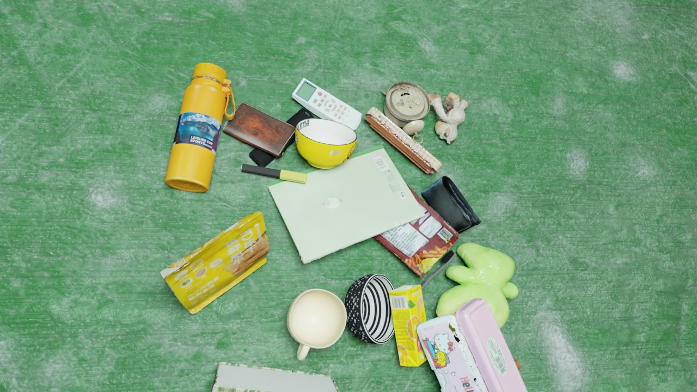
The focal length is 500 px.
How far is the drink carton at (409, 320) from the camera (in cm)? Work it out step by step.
Edge pixels: (404, 285), (416, 366)
Real size across the line of sight ≈ 14.9 cm
Size in pixels = √((416 − 404)² + (366 − 285)²) = 82 px
Distance from the camera = focal length × real size / size in pixels = 500 × 14.9 / 82 = 90.9 cm
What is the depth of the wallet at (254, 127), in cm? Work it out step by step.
Edge pixels: (227, 120), (285, 149)
Real size across the line of sight ≈ 12.3 cm
Size in pixels = √((285 − 227)² + (149 − 120)²) = 65 px
Distance from the camera = focal length × real size / size in pixels = 500 × 12.3 / 65 = 94.6 cm
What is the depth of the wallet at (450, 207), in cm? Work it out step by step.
Edge pixels: (433, 183), (466, 229)
Real size across the line of sight ≈ 11.2 cm
Size in pixels = √((466 − 433)² + (229 − 183)²) = 57 px
Distance from the camera = focal length × real size / size in pixels = 500 × 11.2 / 57 = 98.2 cm
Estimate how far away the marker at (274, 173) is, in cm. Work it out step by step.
Edge pixels: (241, 168), (307, 178)
Real size across the line of sight ≈ 12.5 cm
Size in pixels = √((307 − 241)² + (178 − 168)²) = 67 px
Distance from the camera = focal length × real size / size in pixels = 500 × 12.5 / 67 = 93.3 cm
